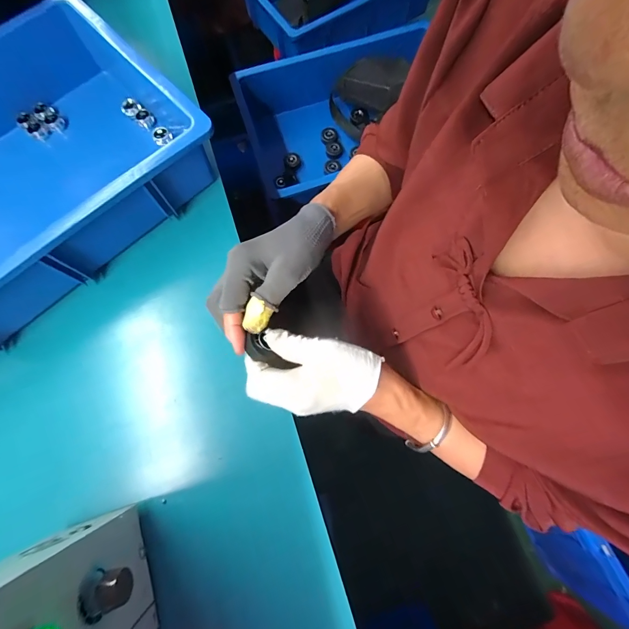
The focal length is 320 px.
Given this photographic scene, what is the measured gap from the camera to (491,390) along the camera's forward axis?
0.26 m

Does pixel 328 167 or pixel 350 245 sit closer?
pixel 350 245

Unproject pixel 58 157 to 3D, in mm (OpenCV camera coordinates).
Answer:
(-372, -228, 469)

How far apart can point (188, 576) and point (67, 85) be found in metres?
0.67

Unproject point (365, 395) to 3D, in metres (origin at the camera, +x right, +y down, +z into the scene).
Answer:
(0.047, 0.074, 0.294)

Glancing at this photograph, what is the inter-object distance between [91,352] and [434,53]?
1.637ft

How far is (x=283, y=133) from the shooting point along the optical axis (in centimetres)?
79.9

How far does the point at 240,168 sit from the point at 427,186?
2.938ft

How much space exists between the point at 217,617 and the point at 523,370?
15.37 inches

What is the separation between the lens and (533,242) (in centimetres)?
20.3

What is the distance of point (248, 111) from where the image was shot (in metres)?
0.72

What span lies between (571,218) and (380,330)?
23.8cm

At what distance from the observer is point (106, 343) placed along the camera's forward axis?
43.3 cm

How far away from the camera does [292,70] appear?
0.67 metres

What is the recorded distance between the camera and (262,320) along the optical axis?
0.995 feet

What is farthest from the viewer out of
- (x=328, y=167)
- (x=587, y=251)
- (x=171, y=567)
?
(x=328, y=167)

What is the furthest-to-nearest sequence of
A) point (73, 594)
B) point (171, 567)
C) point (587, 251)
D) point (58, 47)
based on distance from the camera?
point (58, 47) > point (171, 567) > point (73, 594) > point (587, 251)

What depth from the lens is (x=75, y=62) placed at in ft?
1.48

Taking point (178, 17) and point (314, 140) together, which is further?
point (178, 17)

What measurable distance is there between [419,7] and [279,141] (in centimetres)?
52.0

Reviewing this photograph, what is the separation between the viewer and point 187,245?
45.3cm

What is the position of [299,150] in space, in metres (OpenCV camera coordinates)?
(-0.040, -0.430, 0.847)

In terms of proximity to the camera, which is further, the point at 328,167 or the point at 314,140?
the point at 314,140
